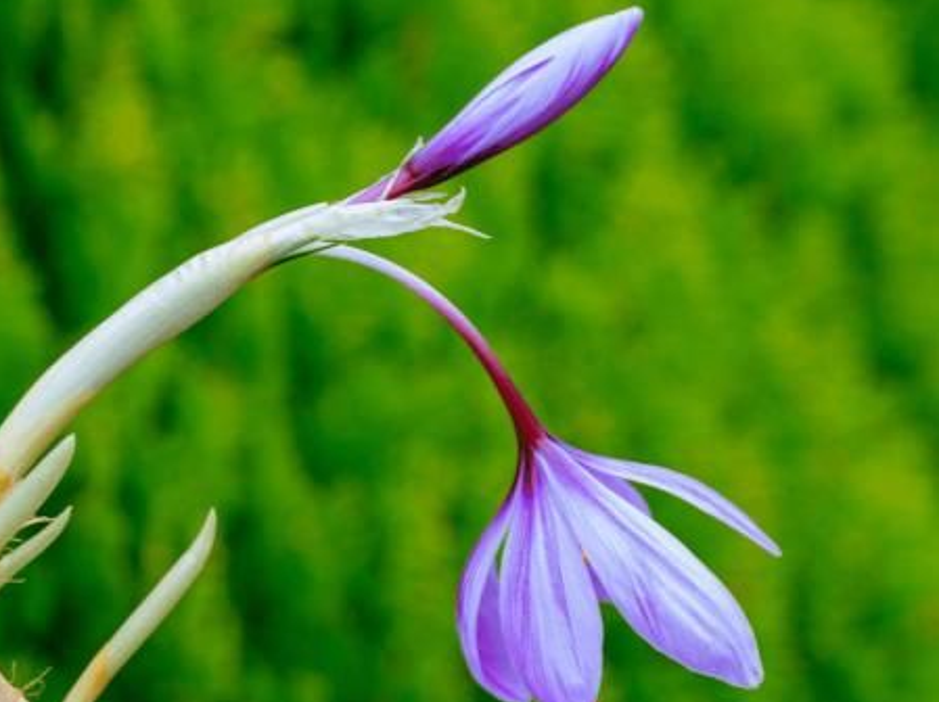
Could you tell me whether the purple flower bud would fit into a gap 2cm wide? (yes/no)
yes
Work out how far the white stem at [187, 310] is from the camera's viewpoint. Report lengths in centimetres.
38.3cm
